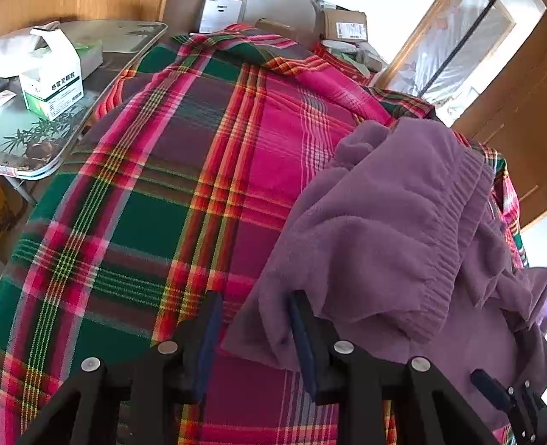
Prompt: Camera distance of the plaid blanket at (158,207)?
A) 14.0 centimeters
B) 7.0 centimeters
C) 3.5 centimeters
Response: A

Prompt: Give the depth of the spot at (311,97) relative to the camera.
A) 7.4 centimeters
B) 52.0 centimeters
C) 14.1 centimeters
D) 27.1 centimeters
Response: D

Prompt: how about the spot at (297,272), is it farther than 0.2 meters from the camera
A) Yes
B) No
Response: B

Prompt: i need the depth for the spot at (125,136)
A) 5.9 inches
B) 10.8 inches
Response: A

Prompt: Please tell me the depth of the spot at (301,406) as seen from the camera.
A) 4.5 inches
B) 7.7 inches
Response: A

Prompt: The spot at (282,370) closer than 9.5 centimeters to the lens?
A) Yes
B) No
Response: B

